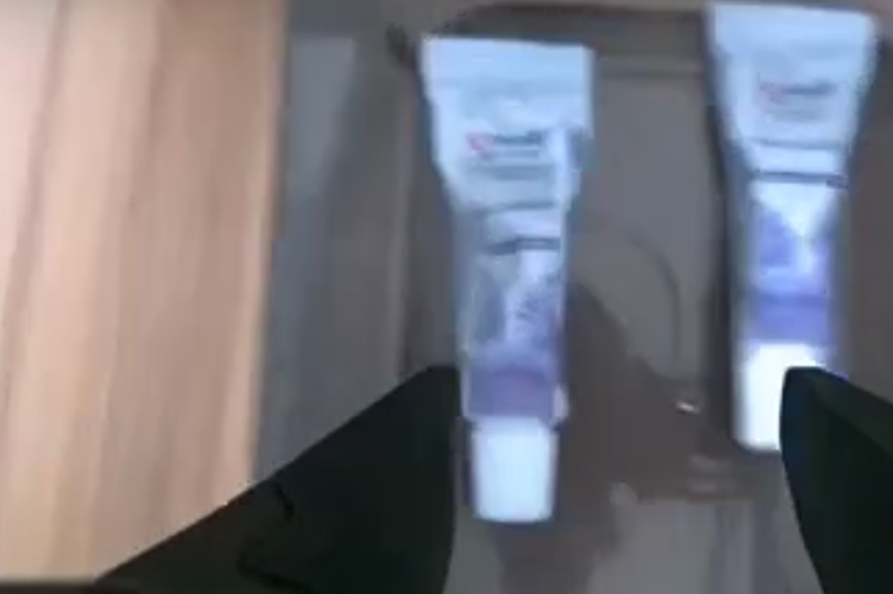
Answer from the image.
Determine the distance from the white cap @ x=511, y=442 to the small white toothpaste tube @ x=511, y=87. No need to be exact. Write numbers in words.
seven centimetres
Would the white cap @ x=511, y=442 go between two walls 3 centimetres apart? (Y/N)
Y
